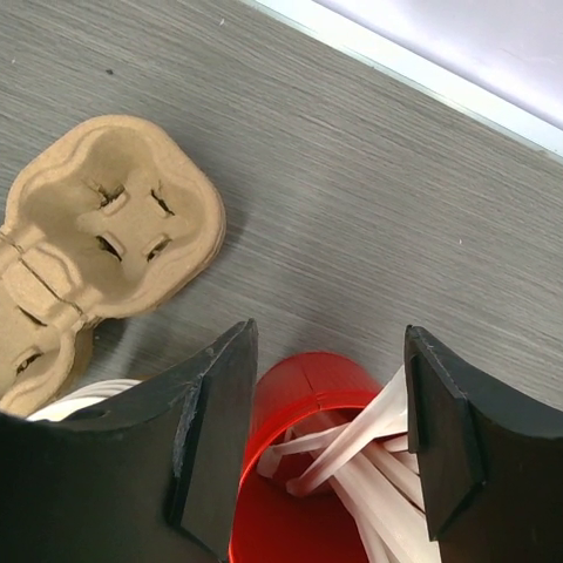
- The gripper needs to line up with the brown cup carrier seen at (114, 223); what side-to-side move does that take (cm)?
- left 14.6cm
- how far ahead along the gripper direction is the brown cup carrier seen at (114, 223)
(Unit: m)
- 0.140m
